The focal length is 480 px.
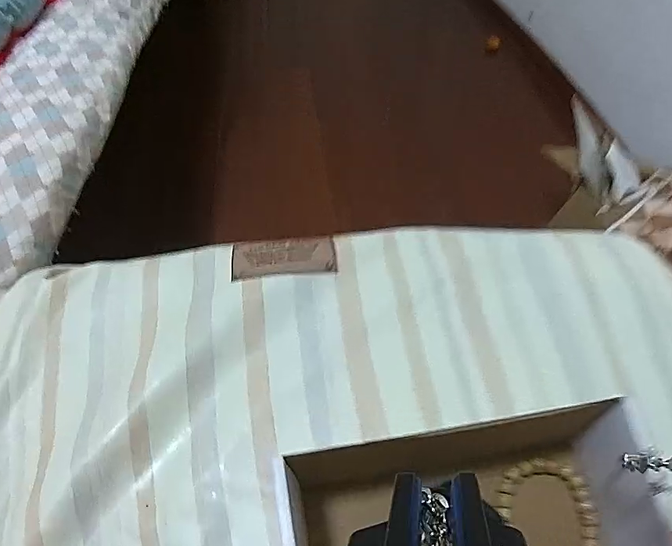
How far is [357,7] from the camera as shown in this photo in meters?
1.671

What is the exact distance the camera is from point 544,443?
0.249 metres

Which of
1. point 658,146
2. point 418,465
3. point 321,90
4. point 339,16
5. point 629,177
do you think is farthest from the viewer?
point 339,16

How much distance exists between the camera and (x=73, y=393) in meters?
0.287

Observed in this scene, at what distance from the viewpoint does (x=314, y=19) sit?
159.8 centimetres

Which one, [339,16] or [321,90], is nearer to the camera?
[321,90]

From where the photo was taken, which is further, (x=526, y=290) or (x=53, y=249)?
(x=53, y=249)

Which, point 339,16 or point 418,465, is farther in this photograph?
point 339,16

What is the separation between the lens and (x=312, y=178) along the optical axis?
1.069 meters

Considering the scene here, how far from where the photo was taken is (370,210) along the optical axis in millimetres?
1013

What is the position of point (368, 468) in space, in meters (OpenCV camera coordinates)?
(0.014, 0.098, 0.229)

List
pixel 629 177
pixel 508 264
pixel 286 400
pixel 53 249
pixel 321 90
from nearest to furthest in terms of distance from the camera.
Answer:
pixel 286 400
pixel 508 264
pixel 53 249
pixel 629 177
pixel 321 90

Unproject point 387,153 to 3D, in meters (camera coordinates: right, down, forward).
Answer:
(0.114, -0.287, 1.124)

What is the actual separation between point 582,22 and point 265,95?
0.919 metres

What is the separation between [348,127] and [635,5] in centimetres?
79.8

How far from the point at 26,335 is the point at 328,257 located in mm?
243

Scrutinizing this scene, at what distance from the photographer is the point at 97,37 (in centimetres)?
60.4

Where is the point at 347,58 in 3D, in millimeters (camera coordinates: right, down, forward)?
(9, -676, 1406)

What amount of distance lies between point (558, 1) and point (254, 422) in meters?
1.529

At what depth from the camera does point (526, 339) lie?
1.011ft

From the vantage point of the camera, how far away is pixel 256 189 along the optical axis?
1050mm

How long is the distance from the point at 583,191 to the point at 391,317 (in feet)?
2.067

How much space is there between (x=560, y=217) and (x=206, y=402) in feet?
2.429
